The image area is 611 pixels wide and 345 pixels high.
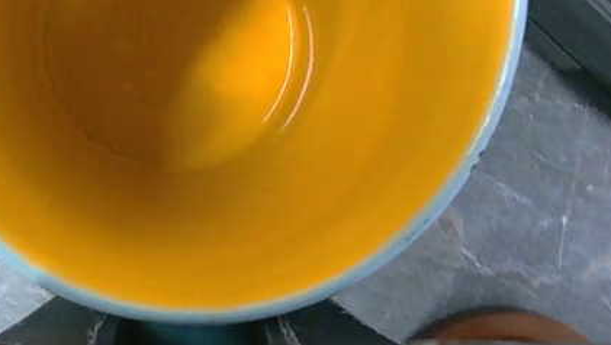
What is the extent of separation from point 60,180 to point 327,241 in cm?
4.7

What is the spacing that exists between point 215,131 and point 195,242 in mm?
47

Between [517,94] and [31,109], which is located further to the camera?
[517,94]

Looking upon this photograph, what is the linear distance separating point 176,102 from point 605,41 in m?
0.157

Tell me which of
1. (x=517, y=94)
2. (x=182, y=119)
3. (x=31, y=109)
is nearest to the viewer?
(x=31, y=109)

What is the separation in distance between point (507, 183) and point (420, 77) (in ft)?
0.584

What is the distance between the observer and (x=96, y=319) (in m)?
0.084

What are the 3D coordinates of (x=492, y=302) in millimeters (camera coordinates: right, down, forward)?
(74, 52, 270)

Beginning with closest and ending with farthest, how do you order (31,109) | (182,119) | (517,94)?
(31,109)
(182,119)
(517,94)

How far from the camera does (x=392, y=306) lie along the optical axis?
259mm

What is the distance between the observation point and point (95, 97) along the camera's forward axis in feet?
0.449

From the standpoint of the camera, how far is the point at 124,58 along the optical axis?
13.7cm

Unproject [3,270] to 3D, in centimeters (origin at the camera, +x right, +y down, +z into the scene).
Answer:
(-11.2, 3.7, 21.8)

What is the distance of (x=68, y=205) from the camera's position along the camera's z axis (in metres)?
0.098

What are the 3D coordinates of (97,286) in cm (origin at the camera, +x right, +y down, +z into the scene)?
(-2.7, 1.5, 7.9)

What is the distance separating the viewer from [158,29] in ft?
0.449

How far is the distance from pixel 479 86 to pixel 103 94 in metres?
0.084

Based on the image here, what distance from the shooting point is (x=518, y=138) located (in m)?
0.270

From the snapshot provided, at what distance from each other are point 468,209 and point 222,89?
151 mm

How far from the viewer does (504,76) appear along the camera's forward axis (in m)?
0.086

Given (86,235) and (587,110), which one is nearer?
(86,235)

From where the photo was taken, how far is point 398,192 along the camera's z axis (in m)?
0.095

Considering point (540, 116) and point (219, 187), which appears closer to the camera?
point (219, 187)
